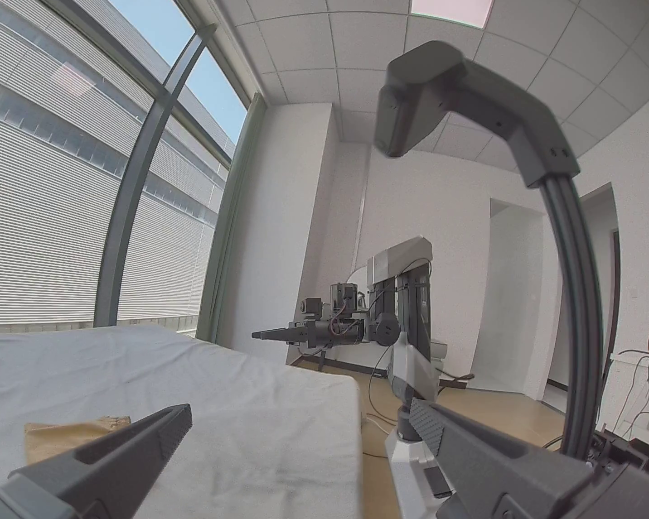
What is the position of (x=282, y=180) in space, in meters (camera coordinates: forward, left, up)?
(2.328, 0.416, 0.805)

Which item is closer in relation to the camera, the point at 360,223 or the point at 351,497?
the point at 351,497

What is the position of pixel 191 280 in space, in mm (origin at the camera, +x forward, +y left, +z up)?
(1882, 1183, -167)

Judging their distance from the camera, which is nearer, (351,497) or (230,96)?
(351,497)

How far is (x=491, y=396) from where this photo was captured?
7.783ft

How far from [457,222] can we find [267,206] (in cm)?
238.4

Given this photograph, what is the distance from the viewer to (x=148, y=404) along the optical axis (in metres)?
0.483

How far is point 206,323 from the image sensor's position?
6.273ft

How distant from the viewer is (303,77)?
212.2cm

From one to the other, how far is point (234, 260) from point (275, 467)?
2003 mm

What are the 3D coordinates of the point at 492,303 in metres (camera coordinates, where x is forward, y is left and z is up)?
(2.702, -2.199, -0.505)

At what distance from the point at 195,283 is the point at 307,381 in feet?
4.886

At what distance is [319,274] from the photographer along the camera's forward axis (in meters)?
2.875

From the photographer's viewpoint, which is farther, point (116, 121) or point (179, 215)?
point (179, 215)

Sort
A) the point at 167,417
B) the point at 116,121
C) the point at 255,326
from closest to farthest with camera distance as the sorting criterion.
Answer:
1. the point at 167,417
2. the point at 116,121
3. the point at 255,326

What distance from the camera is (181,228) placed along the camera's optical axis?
5.620ft

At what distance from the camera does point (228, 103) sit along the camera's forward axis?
84.29 inches

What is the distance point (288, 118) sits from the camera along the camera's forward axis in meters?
2.480

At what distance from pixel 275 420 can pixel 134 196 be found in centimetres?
149.6

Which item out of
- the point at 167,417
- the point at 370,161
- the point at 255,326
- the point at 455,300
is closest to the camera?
the point at 167,417

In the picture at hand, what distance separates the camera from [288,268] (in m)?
2.176

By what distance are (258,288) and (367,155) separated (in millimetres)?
2322

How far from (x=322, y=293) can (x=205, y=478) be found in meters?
2.489
